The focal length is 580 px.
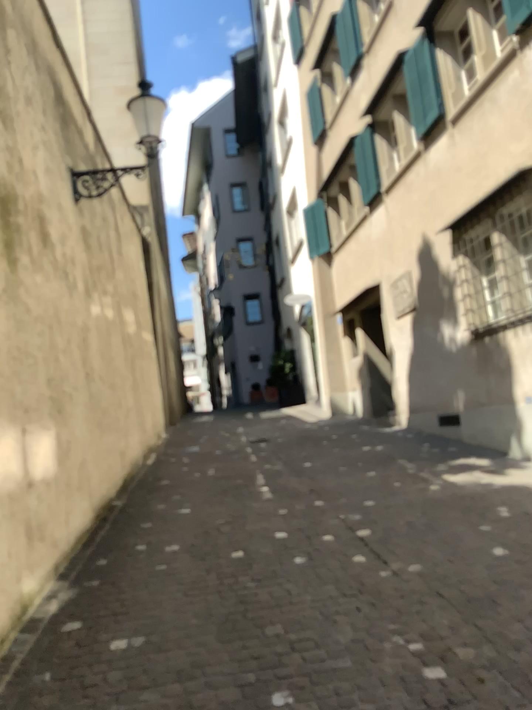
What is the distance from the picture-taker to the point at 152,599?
3.66m

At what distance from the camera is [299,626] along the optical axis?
315cm

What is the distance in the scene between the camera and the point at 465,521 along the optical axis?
4.60 meters

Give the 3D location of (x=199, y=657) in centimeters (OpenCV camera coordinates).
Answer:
(-34, 153, 292)

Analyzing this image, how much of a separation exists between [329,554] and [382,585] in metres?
0.64

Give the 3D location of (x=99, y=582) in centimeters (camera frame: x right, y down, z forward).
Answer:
(-114, 157, 397)

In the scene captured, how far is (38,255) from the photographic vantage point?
4699mm

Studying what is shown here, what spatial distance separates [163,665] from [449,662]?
1.37 m

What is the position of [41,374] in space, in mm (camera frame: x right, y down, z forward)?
(-1705, 162, 4395)

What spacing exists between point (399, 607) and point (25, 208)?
3896mm

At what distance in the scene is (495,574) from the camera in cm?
359

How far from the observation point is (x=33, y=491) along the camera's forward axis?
3.86m

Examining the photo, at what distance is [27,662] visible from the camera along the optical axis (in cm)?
298

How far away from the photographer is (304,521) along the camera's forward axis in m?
4.98

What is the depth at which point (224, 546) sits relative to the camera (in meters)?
4.52
